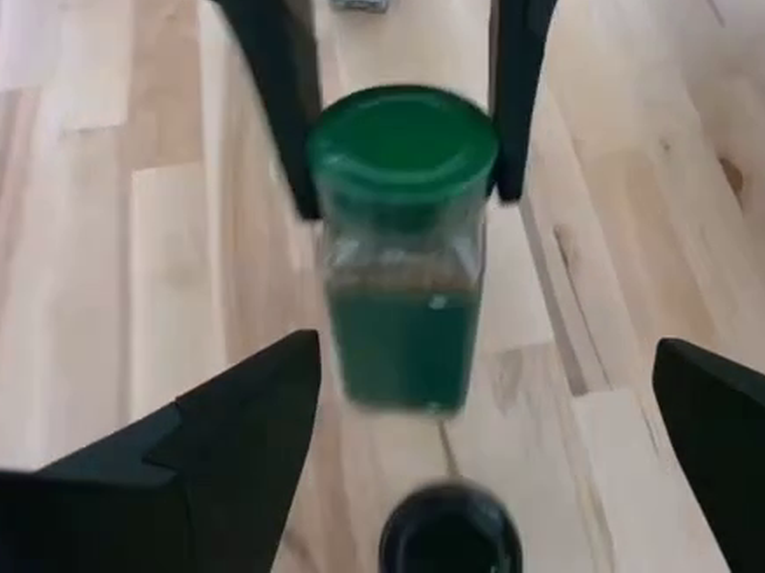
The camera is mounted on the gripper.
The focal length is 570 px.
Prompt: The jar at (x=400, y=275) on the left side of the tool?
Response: Yep

